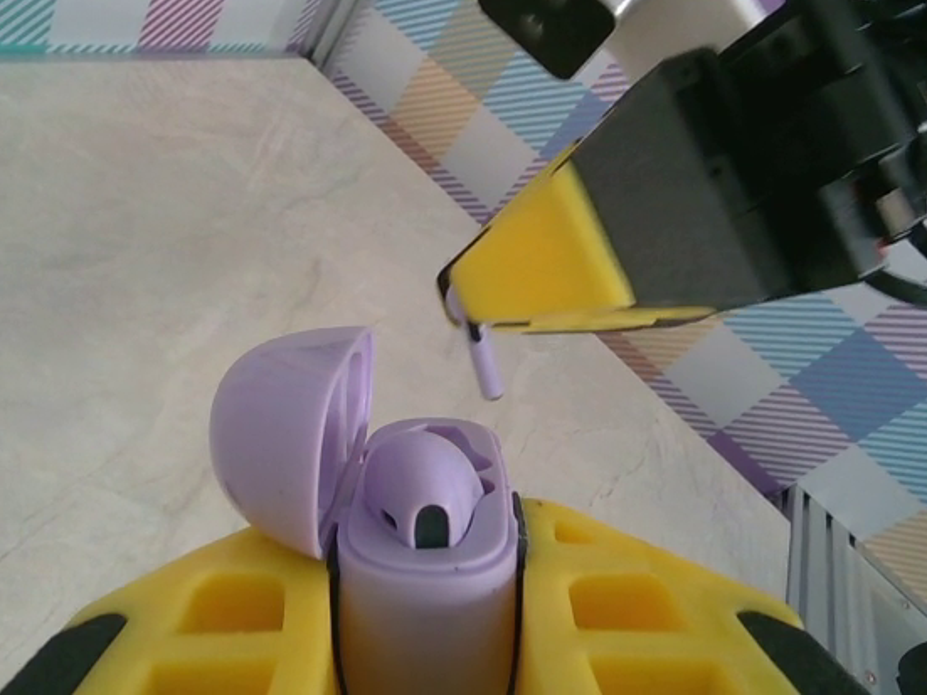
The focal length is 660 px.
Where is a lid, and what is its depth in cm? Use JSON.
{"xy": [290, 416], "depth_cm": 6.7}
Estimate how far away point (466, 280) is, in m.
0.16
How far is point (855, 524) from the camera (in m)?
0.68
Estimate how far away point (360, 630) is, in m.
0.07
